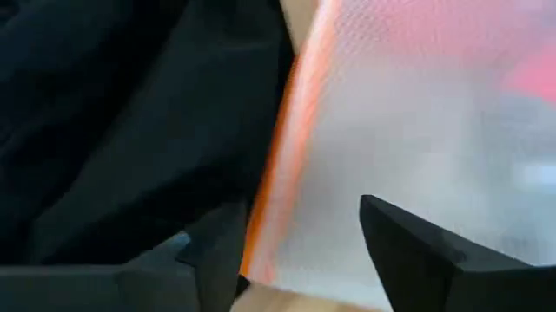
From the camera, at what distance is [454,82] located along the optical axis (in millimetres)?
156

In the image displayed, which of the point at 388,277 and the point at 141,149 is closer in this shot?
the point at 388,277

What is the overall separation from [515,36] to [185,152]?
18.6cm

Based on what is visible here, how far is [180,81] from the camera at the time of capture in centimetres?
12.2

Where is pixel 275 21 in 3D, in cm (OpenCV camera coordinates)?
(-0.2, -7.3, 14.8)

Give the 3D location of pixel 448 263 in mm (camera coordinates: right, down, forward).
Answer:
(36, 23, 60)

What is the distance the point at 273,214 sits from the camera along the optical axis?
13.9cm

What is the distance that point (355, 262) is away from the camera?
0.14 meters

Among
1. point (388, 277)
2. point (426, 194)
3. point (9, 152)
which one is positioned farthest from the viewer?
point (426, 194)

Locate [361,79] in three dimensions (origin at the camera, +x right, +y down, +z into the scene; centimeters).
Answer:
(4.5, -4.4, 15.5)

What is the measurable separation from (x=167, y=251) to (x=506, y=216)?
0.17 m

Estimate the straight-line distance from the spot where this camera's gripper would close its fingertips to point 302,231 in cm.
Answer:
3.8

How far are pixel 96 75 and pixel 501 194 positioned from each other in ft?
0.70

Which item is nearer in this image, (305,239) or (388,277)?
(388,277)

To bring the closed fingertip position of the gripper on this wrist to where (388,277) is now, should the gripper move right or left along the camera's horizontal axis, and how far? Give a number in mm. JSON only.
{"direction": "right", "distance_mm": 23}

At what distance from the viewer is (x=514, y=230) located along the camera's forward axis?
14.4 cm

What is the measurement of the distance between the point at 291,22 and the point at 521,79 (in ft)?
0.43

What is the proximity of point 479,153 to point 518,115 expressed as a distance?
0.03m

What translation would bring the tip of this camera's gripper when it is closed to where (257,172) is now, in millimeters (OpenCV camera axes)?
(-21, -13, 25)

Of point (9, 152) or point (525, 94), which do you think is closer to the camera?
point (9, 152)

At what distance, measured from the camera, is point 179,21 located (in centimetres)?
13.5

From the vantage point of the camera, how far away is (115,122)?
0.13 meters

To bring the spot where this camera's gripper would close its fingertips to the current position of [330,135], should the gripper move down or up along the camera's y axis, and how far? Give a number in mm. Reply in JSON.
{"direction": "up", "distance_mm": 31}

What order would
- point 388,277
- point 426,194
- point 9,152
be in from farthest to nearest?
point 426,194 → point 9,152 → point 388,277

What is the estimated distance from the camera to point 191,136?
11.9 cm

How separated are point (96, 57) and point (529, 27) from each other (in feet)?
0.74

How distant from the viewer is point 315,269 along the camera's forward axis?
0.14 m
